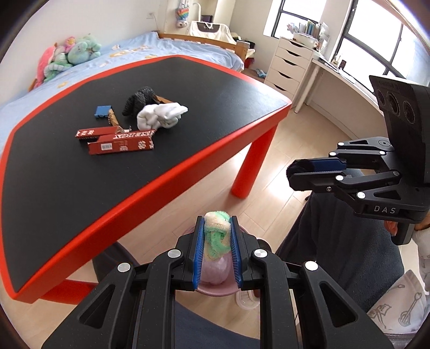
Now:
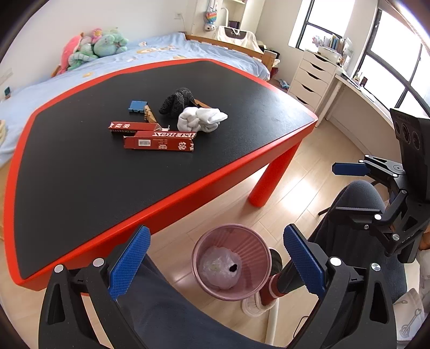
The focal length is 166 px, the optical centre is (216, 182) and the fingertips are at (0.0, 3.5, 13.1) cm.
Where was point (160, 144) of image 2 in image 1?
[120, 146]
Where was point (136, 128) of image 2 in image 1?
[99, 133]
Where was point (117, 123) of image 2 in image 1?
[83, 130]
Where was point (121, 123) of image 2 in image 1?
[86, 130]
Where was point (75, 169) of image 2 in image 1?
[49, 180]
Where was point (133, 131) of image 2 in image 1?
[97, 136]
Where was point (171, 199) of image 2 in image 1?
[132, 199]
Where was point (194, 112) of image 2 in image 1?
[152, 110]
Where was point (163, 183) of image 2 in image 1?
[124, 184]
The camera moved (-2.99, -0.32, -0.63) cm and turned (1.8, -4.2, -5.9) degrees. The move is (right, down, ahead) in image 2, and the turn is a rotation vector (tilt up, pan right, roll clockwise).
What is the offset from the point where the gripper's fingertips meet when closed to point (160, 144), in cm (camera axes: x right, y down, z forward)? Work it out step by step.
In image 1: (120, 146)
Lens distortion: too large to triangulate
Depth ≈ 19.6 cm
Right of the camera ≈ -7.1 cm
Down from the camera ≈ -4.7 cm
From the fingertips = (right, down, depth) − fingertips = (-7.1, -4.7, 19.6) − (0.0, 3.5, 13.1) = (-7.1, -8.2, 6.5) cm
Between the fingers? no
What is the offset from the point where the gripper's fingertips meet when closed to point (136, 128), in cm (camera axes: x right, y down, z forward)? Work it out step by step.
In image 1: (99, 133)
Lens distortion: too large to triangulate
Depth ≈ 19.9 cm
Right of the camera ≈ -11.0 cm
Down from the camera ≈ -7.3 cm
From the fingertips = (right, down, depth) − fingertips = (-11.0, -7.3, 19.9) − (0.0, 3.5, 13.1) = (-11.0, -10.8, 6.8) cm
Between the fingers? no
